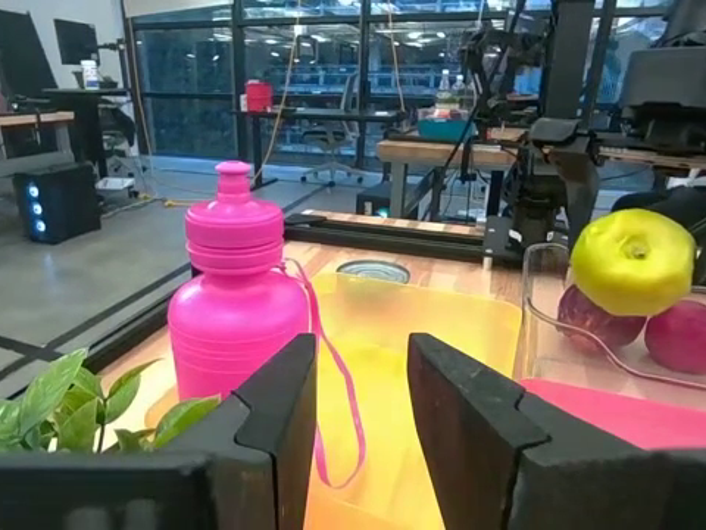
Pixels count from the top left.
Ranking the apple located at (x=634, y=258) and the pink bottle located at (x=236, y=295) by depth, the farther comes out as the apple.
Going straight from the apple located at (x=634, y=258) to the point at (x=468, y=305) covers 0.135 m.
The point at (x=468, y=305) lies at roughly 0.420 m from the camera.
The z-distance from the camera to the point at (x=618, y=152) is 0.359 m.
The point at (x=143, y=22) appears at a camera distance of 5.027 m.
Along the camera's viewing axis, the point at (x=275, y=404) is 0.070 m out.
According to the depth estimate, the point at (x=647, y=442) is 0.288 m from the camera.
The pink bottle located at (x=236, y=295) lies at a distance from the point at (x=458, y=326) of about 0.258 m.
